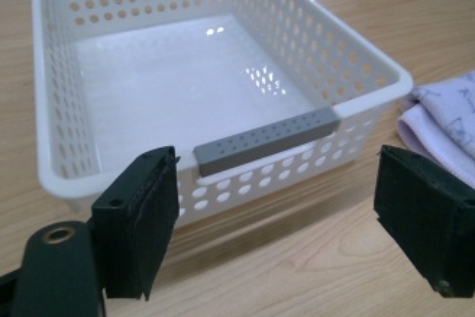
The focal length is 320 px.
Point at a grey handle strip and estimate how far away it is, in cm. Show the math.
Location: (245, 146)
Opposite edges: (263, 126), (271, 152)
Apparent size = sqrt((271 - 263)^2 + (152 - 126)^2) = 27 px
Real size ≈ 1.4 cm
Distance = focal length * real size / apparent size = 320 * 1.4 / 27 = 16.6 cm
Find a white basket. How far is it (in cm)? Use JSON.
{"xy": [181, 61], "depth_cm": 33.3}
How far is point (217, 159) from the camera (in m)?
0.147
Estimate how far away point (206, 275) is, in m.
0.192
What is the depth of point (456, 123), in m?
0.252
